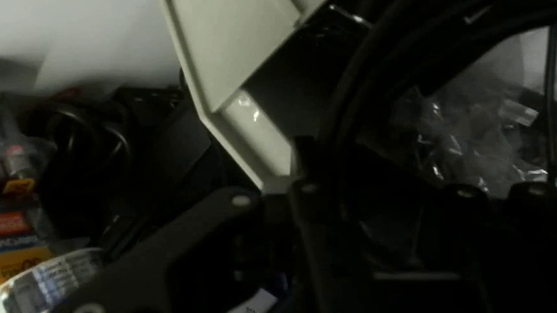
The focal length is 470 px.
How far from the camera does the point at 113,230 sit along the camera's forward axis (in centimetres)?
31.7

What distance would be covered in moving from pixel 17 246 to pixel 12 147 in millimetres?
47

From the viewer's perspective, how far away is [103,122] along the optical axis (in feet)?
0.832

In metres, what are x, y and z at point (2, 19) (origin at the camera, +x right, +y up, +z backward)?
(-0.123, 0.061, -0.202)

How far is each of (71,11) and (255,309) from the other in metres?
0.248

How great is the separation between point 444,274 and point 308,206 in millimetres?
32

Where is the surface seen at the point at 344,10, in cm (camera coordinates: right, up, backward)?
(2.4, 5.4, -17.6)

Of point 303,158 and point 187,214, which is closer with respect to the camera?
point 187,214

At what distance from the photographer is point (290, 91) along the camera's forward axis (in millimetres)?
190

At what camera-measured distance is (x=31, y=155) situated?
8.75 inches

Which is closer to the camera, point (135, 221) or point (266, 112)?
point (266, 112)

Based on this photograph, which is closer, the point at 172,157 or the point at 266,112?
the point at 266,112

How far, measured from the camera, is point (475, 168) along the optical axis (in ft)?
0.840

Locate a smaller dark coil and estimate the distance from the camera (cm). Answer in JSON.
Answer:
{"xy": [89, 134], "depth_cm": 25.2}

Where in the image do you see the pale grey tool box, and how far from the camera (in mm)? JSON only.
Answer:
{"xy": [227, 27], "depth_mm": 179}

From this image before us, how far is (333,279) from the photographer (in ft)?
0.274

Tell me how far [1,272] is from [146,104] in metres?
0.134

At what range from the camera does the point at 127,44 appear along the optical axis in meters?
0.262

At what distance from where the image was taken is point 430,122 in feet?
0.822

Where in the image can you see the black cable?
[393,40]
